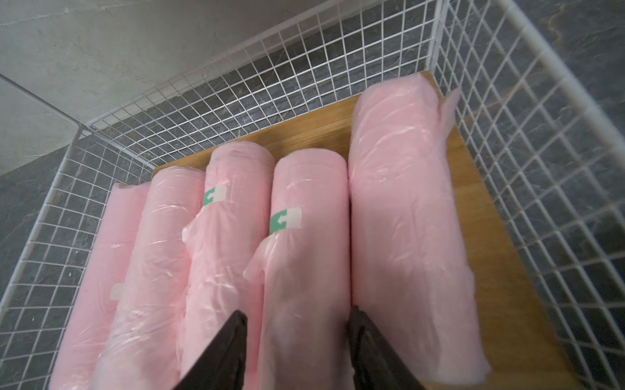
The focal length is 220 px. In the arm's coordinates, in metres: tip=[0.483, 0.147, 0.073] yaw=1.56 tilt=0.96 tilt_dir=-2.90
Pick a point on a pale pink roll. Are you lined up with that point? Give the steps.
Pale pink roll: pixel (140, 359)
Spot straight below the gripper: (302, 319)
Error right in the image: about -0.087 m
Error up in the image: about -0.019 m
Image right, in the arm's axes = (cos(yaw), sin(yaw)) = (cos(1.56), sin(1.56)) = (0.011, 1.000)
Image up, in the arm's axes = (-sin(yaw), cos(yaw)) = (-1.000, 0.011)
Move = error right * image right + error up * image up = -0.087 * (0.011, 1.000) + (-0.019) * (-1.000, 0.011) = (0.018, -0.087) m
Goal = tip + move = (0.483, 0.147) + (0.018, -0.087) = (0.501, 0.060) m
Length of the move = sqrt(0.018^2 + (-0.087)^2) = 0.089 m
Lined up (within 0.02 m)? 0.089 >= 0.02, so no
